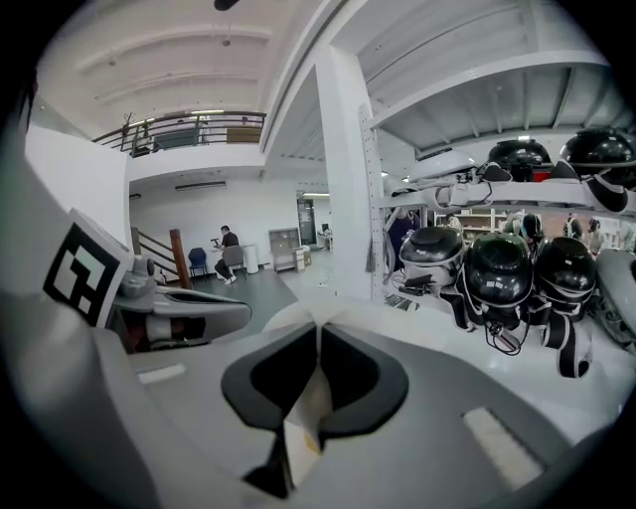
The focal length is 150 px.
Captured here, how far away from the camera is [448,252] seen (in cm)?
53.3

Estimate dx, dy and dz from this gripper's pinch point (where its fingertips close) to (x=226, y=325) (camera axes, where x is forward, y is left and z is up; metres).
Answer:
(0.017, 0.085, -0.018)

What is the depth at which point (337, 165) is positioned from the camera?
74.3 cm

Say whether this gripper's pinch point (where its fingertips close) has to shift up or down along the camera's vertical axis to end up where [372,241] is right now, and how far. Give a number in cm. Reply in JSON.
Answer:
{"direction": "up", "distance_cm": 11.2}

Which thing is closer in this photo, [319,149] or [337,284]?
[337,284]

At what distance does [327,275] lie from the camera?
12.312 ft

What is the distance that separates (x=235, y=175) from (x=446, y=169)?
4035mm

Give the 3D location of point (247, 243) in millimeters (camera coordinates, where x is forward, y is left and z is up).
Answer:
(3624, 1878, 242)

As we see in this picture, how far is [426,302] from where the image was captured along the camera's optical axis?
531 mm

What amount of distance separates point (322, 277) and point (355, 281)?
2.856 metres

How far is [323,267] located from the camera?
436.1 cm

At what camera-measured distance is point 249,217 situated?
11.676ft

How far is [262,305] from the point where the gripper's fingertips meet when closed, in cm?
221.4

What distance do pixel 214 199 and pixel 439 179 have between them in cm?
410.6

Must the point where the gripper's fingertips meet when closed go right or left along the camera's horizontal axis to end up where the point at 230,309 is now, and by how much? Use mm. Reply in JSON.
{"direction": "left", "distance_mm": 82}

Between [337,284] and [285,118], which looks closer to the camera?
[337,284]

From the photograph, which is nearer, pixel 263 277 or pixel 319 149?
pixel 319 149

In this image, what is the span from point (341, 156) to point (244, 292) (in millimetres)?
2581

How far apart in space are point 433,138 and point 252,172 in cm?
374.9

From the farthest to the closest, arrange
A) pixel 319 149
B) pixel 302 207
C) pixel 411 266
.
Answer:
pixel 302 207 → pixel 319 149 → pixel 411 266

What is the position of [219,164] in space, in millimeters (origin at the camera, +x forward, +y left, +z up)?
(2134, 1802, 1552)

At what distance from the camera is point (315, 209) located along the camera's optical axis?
5025 mm

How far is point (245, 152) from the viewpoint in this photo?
7.654ft

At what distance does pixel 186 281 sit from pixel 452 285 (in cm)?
345.6

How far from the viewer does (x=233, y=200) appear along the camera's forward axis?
3.286 metres

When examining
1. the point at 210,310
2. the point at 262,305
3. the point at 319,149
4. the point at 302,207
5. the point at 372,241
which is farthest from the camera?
the point at 302,207

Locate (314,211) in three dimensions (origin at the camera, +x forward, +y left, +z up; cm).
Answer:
(504.5, 23.5, 141.4)
